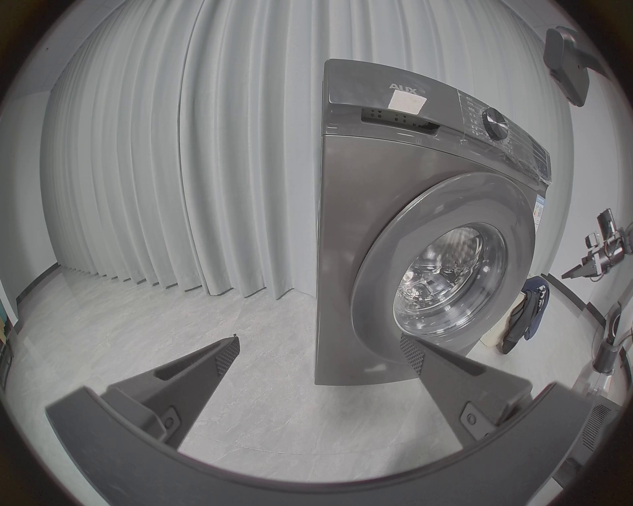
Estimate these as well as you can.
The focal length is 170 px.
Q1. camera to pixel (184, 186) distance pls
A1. 64.2 cm

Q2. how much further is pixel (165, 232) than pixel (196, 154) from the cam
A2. 13.3 cm

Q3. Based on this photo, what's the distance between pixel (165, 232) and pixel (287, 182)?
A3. 73.0 cm

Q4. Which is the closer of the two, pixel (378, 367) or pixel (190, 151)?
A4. pixel (378, 367)

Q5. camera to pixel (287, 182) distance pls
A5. 72.5 cm

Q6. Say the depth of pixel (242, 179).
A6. 72.2 cm

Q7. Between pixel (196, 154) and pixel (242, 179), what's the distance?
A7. 25.6 cm

